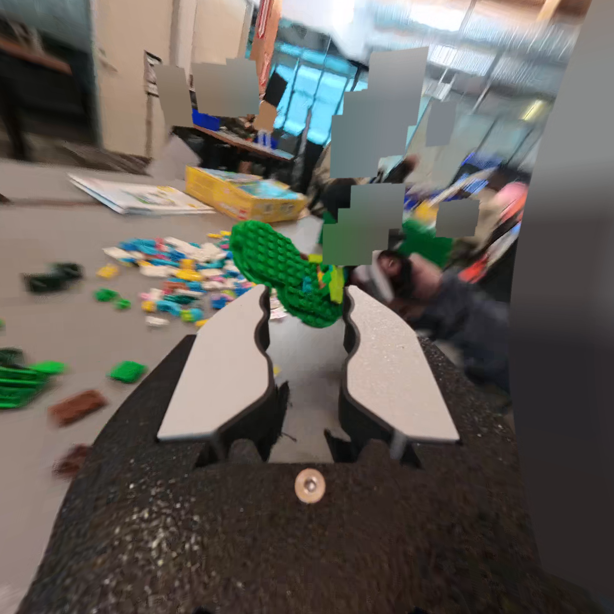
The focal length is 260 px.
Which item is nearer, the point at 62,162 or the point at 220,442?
the point at 220,442

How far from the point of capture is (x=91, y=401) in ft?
0.543

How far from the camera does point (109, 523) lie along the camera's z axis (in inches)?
1.87

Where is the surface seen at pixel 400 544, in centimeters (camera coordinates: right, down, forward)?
(1.5, 3.9, 4.3)

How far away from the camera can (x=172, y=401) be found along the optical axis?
0.069m

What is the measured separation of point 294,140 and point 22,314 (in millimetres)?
5546

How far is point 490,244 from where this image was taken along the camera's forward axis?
2.901 m

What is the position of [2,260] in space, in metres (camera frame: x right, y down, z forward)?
(-0.289, -0.044, 0.244)

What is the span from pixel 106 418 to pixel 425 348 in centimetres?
19.4

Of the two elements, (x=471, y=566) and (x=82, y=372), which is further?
(x=82, y=372)

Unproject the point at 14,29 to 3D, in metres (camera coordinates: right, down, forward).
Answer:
(-1.281, -1.214, 1.127)

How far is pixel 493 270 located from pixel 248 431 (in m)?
1.324

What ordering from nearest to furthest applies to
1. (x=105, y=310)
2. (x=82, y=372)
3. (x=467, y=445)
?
(x=467, y=445) → (x=82, y=372) → (x=105, y=310)

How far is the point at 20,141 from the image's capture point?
1372 mm

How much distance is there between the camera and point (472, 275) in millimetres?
3275

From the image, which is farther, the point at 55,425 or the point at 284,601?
the point at 55,425

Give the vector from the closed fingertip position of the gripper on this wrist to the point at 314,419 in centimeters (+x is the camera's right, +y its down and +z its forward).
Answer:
(0.6, 10.3, 7.1)

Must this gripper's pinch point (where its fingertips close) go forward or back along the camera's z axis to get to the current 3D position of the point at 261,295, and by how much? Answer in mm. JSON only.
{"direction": "back", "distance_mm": 29}

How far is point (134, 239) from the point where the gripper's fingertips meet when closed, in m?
0.331

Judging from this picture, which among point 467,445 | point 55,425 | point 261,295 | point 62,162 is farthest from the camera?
point 62,162

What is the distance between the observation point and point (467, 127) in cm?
477.7

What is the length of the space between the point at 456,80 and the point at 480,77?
374 mm

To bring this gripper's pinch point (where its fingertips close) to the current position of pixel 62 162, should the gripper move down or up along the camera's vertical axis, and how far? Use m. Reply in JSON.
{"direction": "up", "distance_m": 1.385}

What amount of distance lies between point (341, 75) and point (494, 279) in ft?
16.933

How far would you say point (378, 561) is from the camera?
0.041m

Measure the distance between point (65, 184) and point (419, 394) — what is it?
60.6 cm

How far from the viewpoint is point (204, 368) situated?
79 mm
